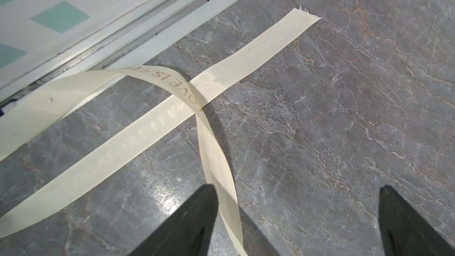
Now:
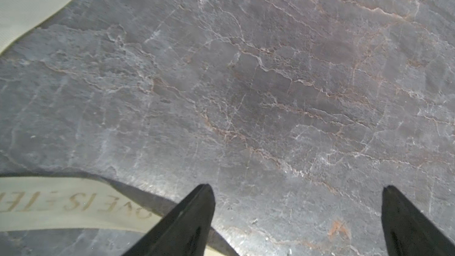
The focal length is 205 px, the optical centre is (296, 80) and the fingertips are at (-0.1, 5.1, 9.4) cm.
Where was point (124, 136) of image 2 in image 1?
[271, 167]
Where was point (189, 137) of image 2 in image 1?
[311, 178]
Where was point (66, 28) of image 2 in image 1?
[252, 85]
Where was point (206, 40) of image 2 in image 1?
[332, 109]
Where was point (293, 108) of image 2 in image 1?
[386, 174]
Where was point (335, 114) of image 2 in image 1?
[419, 187]
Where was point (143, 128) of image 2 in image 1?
[283, 164]
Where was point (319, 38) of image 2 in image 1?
[412, 122]
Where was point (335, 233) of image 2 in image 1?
out of view
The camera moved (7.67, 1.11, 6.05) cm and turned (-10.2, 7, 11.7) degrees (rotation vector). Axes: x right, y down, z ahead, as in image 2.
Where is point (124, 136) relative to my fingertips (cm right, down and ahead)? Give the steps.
Match in image 1: (271, 167)
Lens distortion: small
With the camera's turn undone = (271, 167) rotated by (10.2, -7, -11.7) degrees = (261, 133)
Disparity in x = 261 − 124 = 137 px
Pixels from centre = 261 − 296 = -35 px
Depth = (focal length × move right − pixels from centre × move ahead) / disparity = (205 × 7.67 − (-35) × 6.05) / 137 = (1572.35 − (-211.75)) / 137 = 1784.1 / 137 = 13.0 cm
Right of the camera ≈ -11.0 cm
Down from the camera ≈ 3.3 cm
From the fingertips = (right, down, depth) − fingertips = (-11.0, 3.3, 13.0) − (-0.1, 5.1, 9.4) = (-10.9, -1.8, 3.6) cm
Is that point where the fingertips would close? no
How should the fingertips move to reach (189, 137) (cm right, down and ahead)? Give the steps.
Match in image 1: (311, 178)
Lens distortion: small
With the camera's turn undone = (311, 178) rotated by (10.2, -7, -11.7) degrees = (301, 134)
Disparity in x = 301 − 189 = 112 px
Pixels from centre = 301 − 296 = 5 px
Depth = (focal length × move right − pixels from centre × move ahead) / disparity = (205 × 7.67 − 5 × 6.05) / 112 = (1572.35 − 30.25) / 112 = 1542.1 / 112 = 13.8 cm
Right of the camera ≈ -7.2 cm
Down from the camera ≈ 3.6 cm
From the fingertips = (right, down, depth) − fingertips = (-7.2, 3.6, 13.8) − (-0.1, 5.1, 9.4) = (-7.1, -1.5, 4.4) cm
Is that point where the fingertips would close? no
